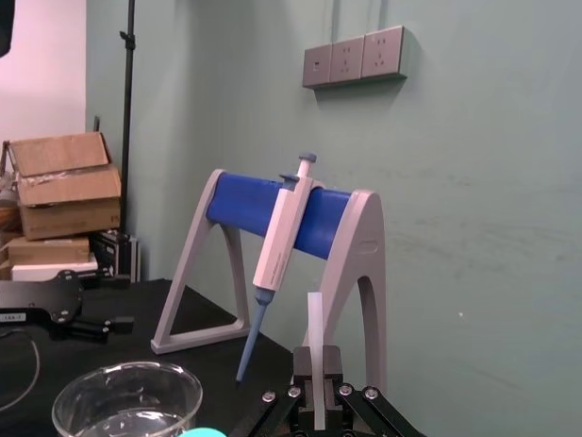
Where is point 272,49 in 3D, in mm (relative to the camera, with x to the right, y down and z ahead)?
(-52, -462, 1018)

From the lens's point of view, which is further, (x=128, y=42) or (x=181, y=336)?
(x=128, y=42)

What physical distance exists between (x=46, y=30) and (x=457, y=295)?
2.576 m

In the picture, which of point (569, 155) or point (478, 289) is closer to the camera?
point (569, 155)

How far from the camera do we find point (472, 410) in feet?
2.105

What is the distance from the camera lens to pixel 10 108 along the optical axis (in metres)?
2.111

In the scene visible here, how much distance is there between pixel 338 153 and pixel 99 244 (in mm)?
1323

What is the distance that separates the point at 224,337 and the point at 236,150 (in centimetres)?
68.4

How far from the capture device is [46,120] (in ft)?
7.347

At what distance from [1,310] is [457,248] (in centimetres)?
65.4

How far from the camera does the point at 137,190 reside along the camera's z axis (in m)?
1.740

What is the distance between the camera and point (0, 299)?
1.200ft

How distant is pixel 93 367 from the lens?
1.597ft

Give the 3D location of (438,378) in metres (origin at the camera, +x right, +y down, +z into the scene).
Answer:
(0.276, 0.300, 0.687)

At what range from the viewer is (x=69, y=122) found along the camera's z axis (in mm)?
2324

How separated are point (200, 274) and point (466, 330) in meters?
0.934

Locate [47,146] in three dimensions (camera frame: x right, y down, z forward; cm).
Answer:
(-104.4, -30.7, 159.2)

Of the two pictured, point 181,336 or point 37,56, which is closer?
point 181,336

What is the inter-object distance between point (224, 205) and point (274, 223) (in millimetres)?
158

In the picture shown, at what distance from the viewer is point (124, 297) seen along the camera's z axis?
72.4 centimetres

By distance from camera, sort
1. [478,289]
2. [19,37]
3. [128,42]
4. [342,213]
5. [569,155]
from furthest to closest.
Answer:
[19,37], [128,42], [478,289], [569,155], [342,213]

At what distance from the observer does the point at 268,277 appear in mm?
372

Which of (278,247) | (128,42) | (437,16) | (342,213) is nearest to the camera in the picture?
(342,213)
